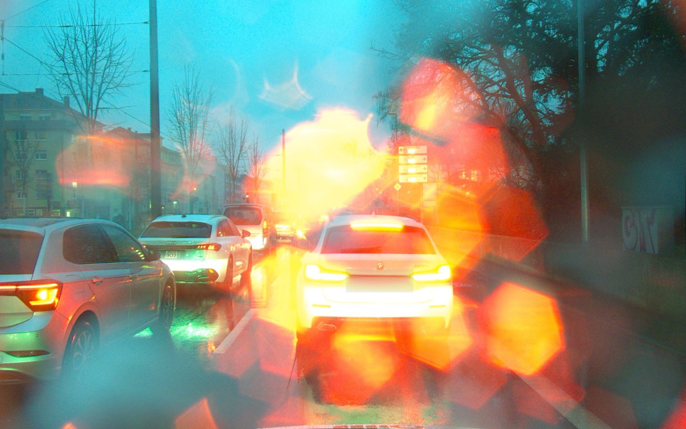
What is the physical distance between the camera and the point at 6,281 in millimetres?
4271

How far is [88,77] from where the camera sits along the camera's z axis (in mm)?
13899

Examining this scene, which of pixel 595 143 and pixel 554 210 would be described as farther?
pixel 554 210

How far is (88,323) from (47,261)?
716 millimetres

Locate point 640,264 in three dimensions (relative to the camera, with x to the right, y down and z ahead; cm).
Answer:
(452, 78, 893)

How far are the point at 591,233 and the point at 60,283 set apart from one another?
10.7 m

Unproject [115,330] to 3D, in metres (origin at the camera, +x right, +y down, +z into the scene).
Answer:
(-2.13, 1.04, 5.28)

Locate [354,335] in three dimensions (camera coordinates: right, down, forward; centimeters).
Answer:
(6, 125, 604)

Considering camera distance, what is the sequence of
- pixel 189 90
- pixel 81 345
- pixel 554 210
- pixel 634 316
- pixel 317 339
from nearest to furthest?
pixel 81 345
pixel 317 339
pixel 634 316
pixel 554 210
pixel 189 90

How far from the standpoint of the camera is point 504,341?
6.12 meters

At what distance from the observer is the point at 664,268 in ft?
27.1

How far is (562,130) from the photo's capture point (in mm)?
14646

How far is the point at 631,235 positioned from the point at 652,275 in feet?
9.18

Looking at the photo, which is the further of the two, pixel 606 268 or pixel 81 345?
pixel 606 268

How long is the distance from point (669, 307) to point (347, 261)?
5.05 metres

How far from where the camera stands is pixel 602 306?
9839mm

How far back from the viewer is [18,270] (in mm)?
4329

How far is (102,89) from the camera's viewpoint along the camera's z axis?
14.4 metres

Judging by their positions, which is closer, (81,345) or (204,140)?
(81,345)

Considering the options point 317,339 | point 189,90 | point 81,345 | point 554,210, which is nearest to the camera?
point 81,345

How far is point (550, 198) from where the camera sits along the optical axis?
1672 cm

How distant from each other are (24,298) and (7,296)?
0.37ft

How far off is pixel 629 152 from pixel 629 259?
5947 millimetres
